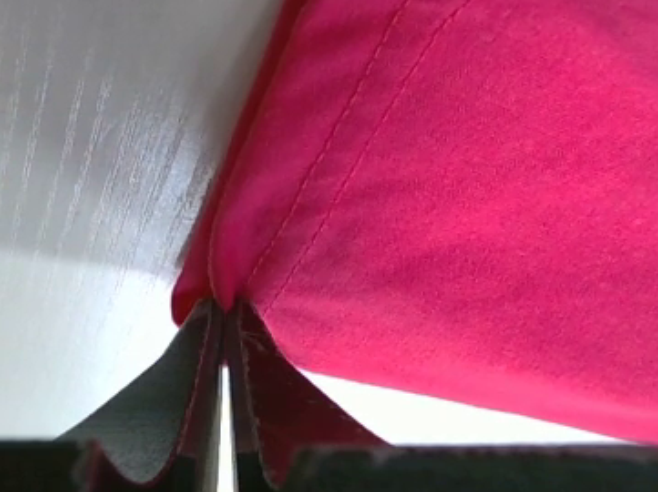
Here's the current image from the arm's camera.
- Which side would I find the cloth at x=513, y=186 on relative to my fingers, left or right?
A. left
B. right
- B
